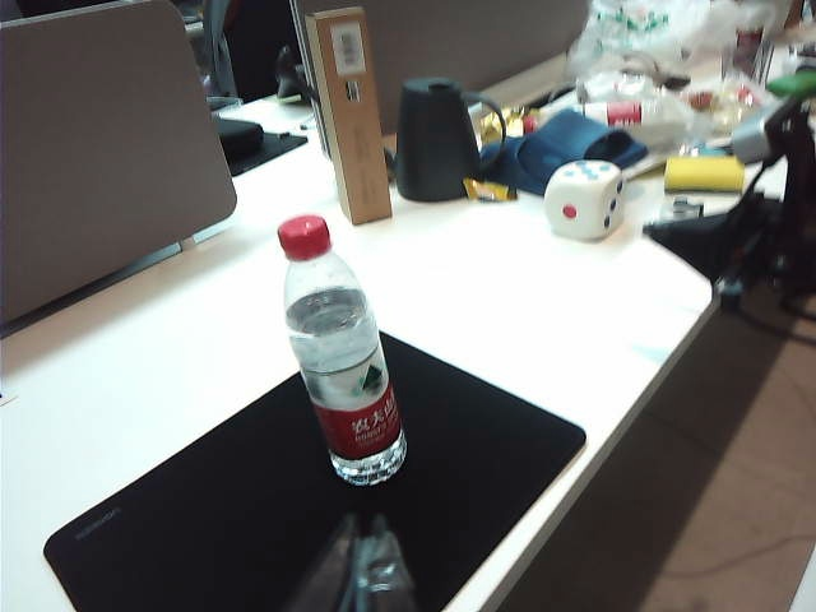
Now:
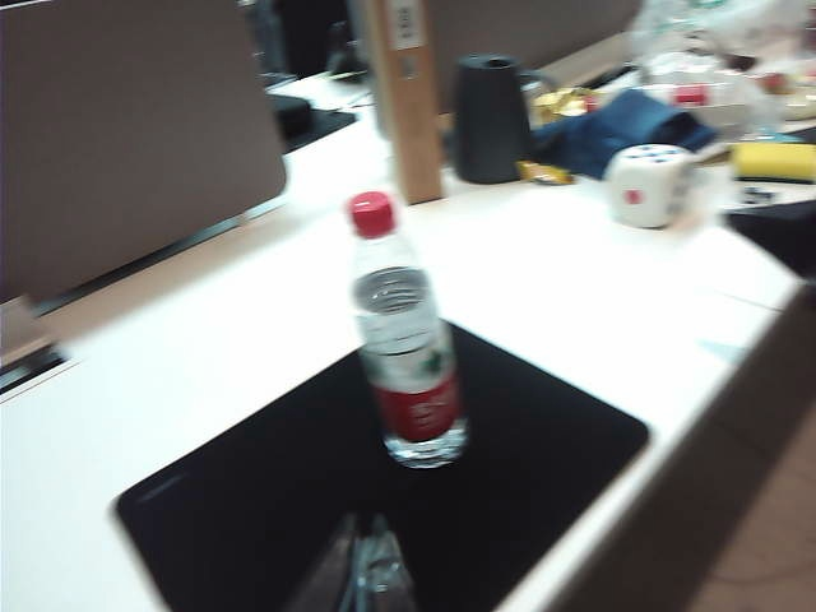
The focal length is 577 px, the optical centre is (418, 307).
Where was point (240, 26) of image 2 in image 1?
[186, 51]
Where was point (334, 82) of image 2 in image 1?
[284, 105]
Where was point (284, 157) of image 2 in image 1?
[234, 180]
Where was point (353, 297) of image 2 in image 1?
[290, 319]
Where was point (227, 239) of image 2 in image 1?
[173, 263]
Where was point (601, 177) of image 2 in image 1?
[540, 194]
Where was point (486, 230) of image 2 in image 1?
[432, 247]
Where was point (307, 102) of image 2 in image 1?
[259, 125]
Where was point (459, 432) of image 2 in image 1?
[403, 447]
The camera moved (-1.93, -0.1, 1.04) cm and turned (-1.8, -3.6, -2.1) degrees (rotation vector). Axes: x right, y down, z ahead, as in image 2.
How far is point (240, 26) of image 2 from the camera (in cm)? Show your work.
Match in image 1: (186, 51)
Lens distortion: small
With the camera's turn undone = (186, 51) rotated by (1.8, 3.6, 2.1) degrees = (234, 27)
Disparity in x = 234 - 240 = -6 px, too small to triangulate
Estimated depth: about 78.6 cm
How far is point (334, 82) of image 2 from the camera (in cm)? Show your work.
Match in image 1: (284, 105)
Lens distortion: small
With the camera's turn undone = (284, 105) rotated by (1.8, 3.6, 2.1) degrees = (328, 83)
Disparity in x = 328 - 334 = -6 px, too small to triangulate
Estimated depth: about 156.7 cm
